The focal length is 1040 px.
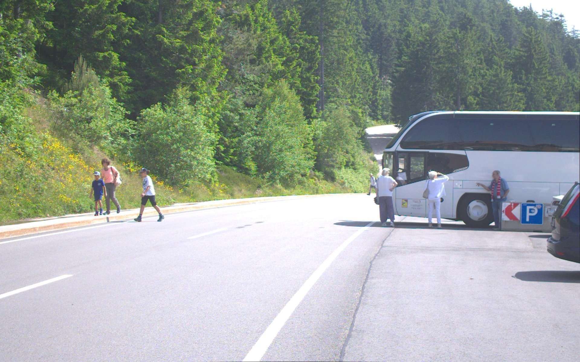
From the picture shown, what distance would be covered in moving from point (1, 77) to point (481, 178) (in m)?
16.5

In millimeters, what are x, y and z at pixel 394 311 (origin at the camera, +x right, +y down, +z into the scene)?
(1150, 1443, 11196)

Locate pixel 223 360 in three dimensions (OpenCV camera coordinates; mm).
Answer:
(-510, 1452, 8236)

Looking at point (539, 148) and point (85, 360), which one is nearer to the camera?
point (85, 360)

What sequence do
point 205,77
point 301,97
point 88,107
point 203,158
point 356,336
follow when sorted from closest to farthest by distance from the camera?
point 356,336 < point 88,107 < point 203,158 < point 205,77 < point 301,97

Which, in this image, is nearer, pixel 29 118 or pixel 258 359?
pixel 258 359

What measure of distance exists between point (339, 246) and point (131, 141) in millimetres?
32345

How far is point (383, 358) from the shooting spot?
8302 mm

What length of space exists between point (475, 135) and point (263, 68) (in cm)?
4235

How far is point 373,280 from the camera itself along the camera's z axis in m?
14.4

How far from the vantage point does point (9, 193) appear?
30.0 metres

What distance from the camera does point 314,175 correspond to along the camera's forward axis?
7852 centimetres

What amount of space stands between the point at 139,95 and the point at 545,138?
29.7m

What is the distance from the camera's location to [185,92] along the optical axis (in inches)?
2137

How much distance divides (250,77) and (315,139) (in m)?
6.48

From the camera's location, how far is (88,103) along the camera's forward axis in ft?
140

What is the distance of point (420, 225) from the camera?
30.1 m

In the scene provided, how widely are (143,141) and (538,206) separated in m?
24.9

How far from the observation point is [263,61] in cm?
7722

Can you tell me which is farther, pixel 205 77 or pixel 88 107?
pixel 205 77

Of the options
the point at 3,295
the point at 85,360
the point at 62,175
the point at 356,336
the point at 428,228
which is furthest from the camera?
the point at 62,175

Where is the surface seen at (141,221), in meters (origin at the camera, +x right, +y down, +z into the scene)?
(-4.04, 1.22, 28.48)

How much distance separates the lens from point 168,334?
9.46m
